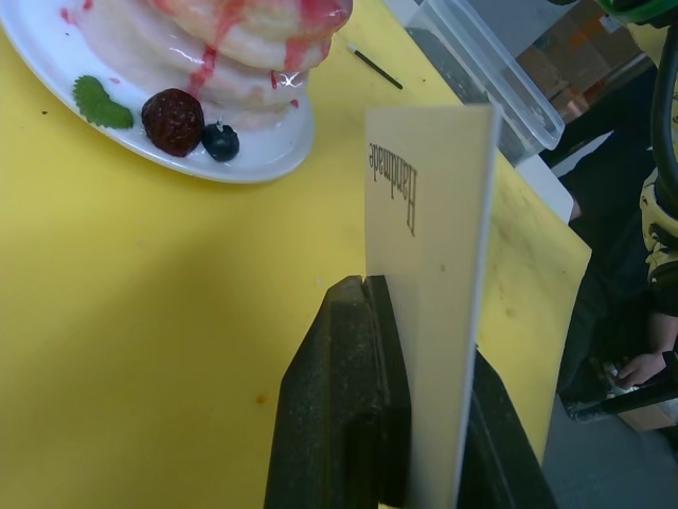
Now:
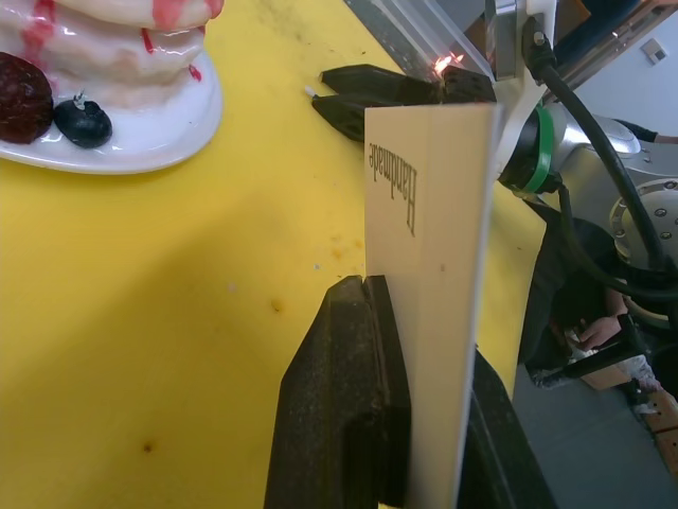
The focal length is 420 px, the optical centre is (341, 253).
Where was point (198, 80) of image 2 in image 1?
[296, 108]
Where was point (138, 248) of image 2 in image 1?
[251, 244]
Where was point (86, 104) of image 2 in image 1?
[224, 127]
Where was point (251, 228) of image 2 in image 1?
[334, 235]
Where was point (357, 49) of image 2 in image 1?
[419, 77]
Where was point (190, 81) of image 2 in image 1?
[291, 109]
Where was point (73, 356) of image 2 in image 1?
[211, 323]
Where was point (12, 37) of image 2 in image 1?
[183, 77]
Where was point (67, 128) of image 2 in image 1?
[210, 146]
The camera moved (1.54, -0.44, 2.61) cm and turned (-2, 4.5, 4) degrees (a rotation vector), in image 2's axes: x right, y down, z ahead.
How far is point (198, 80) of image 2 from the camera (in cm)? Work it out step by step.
In image 1: (296, 108)
Lens distortion: small
Without the rotation = (296, 108) rotated by (2, -4.5, -4) degrees = (251, 94)
Parallax in x = 251 - 198 = 53 px
Pixels from centre = 251 - 341 = -90 px
Depth = (focal length * move right - pixels from centre * move ahead) / parallax = (420 * 1.54 - (-90) * 2.61) / 53 = (646.8 - (-234.9)) / 53 = 881.7 / 53 = 16.6 cm
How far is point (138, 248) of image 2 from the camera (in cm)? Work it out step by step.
In image 1: (251, 244)
Lens distortion: small
Without the rotation = (251, 244) rotated by (2, -4.5, -4) degrees = (215, 237)
Parallax in x = 215 - 138 = 77 px
Pixels from centre = 215 - 341 = -126 px
Depth = (focal length * move right - pixels from centre * move ahead) / parallax = (420 * 1.54 - (-126) * 2.61) / 77 = (646.8 - (-328.86)) / 77 = 975.66 / 77 = 12.7 cm
